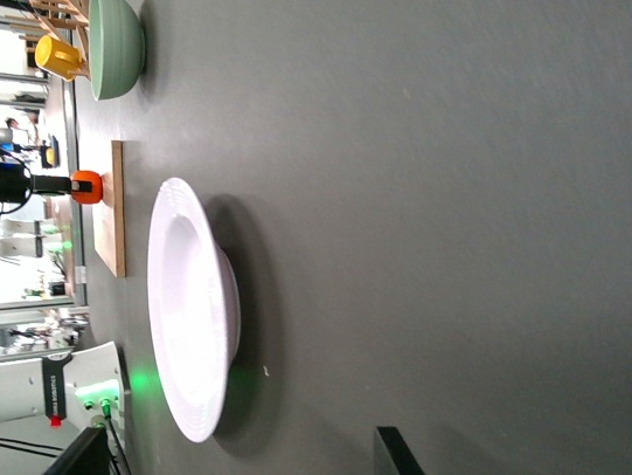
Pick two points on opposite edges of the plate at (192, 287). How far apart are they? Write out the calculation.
Actual size ≈ 19.5 cm
Edges: (182, 181), (205, 439)
Size in the image = √((205 − 182)² + (439 − 181)²) = 259 px
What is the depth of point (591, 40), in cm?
12.3
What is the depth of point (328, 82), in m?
0.229
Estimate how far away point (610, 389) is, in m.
0.124
